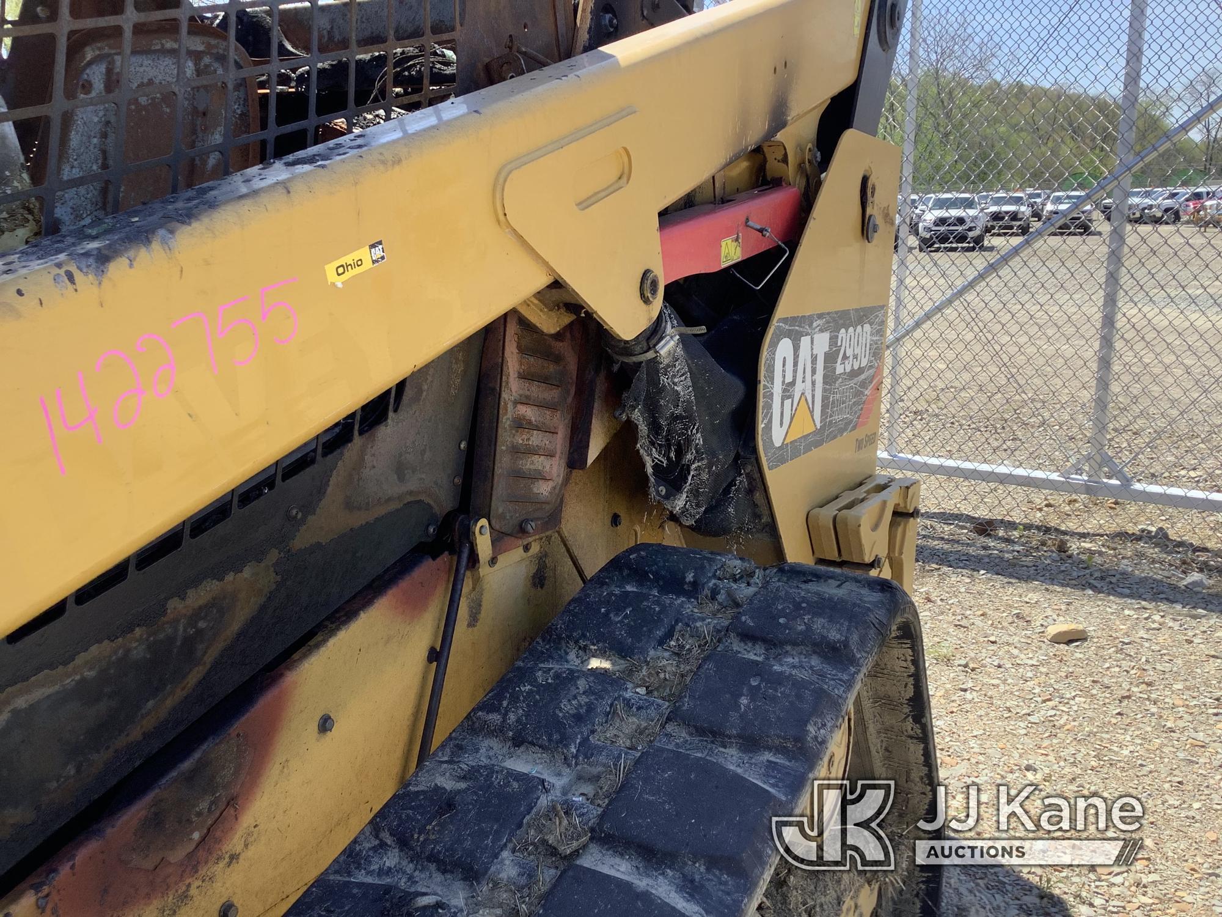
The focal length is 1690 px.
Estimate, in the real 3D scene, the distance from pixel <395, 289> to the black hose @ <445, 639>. roughly 65.3 centimeters
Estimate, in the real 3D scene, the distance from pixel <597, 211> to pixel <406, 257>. roughly 38.3 centimeters
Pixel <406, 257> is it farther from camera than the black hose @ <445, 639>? no
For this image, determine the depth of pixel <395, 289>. roughly 199.8 centimeters
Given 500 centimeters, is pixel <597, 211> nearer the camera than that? yes
